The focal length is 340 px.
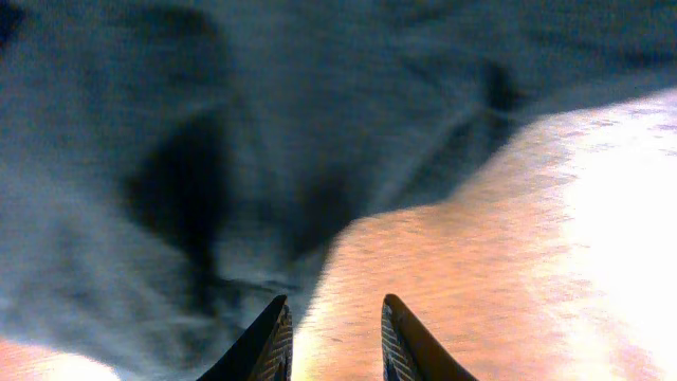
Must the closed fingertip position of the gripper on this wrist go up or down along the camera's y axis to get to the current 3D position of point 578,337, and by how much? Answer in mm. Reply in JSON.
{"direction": "down", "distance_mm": 18}

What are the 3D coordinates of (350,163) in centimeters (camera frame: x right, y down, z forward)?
(0.3, -0.8, 9.7)

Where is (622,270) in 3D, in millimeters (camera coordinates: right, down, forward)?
(86, 24, 104)

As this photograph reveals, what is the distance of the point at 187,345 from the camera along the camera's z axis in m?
0.141

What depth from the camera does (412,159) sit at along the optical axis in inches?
3.65

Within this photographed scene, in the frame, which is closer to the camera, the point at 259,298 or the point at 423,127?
the point at 423,127

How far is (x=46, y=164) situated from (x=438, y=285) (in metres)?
0.133

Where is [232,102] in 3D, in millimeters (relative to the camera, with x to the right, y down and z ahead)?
(-29, -24, 93)

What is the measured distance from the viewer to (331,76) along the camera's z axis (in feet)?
0.283

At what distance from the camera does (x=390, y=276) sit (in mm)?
117

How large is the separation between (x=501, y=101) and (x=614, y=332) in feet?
0.316

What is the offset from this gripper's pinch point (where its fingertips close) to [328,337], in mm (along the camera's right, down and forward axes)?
(-4, 25, 44)

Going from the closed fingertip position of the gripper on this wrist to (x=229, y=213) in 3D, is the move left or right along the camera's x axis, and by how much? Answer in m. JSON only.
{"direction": "left", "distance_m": 0.034}

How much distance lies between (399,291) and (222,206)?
66 mm

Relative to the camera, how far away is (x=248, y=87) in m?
0.090

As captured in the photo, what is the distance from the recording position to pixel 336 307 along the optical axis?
128 millimetres

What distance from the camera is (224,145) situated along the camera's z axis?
3.90 inches

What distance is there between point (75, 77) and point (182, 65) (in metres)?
0.031

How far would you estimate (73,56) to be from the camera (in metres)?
0.090

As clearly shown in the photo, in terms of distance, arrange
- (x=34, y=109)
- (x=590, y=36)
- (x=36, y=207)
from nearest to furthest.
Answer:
1. (x=590, y=36)
2. (x=34, y=109)
3. (x=36, y=207)

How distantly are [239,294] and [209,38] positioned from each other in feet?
0.286

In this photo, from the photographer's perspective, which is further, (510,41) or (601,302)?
(601,302)

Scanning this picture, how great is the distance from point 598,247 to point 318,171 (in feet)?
0.280

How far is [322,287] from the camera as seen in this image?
124 millimetres

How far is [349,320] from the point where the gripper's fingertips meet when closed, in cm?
4.0

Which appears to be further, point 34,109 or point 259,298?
point 259,298

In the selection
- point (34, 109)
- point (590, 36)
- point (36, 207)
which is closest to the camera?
point (590, 36)
